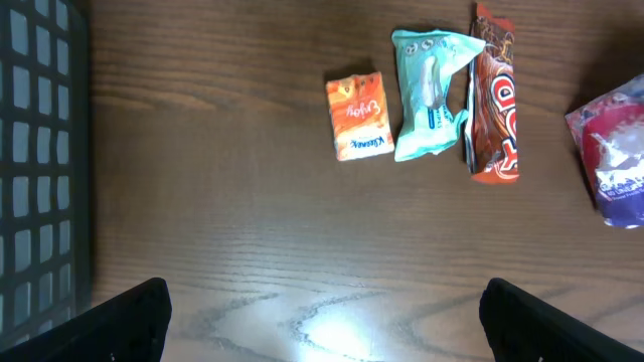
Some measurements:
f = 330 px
I'd like the distance from the camera to the spot at pixel [244, 256]. Measure in centimetres. Tell me briefly.
Close to 32.3 centimeters.
Work out how far the spot at pixel [454, 257] is from the camera's viewpoint. Measure in centimetres. Answer in a sentence.
It's about 33.3 centimeters away.
I'd like to know the distance between the spot at pixel [410, 291] and the spot at pixel [244, 256]. Measure in centimetres. Tell me briefly.
About 17.1 centimeters, straight-line.
The spot at pixel [148, 274] is how far from the camera, in centimetres? Tell me briefly.
31.9 centimeters or so.
Depth reading at the spot at pixel [531, 254], in centimetres? Tell me briefly.
Looks like 33.7 centimeters.
Which is nearer in depth, the spot at pixel [149, 287] or the spot at pixel [77, 302]? Tell me briefly.
The spot at pixel [149, 287], it seems.
I want to know how far the spot at pixel [410, 291] is from the camera. Measure in centimetres. Answer in a sentence.
I'd say 33.2 centimeters.
Judging from the image, how far is the spot at pixel [531, 254] from the spot at pixel [149, 287], in centimetres? Tell me briefly.
~36.4 centimeters
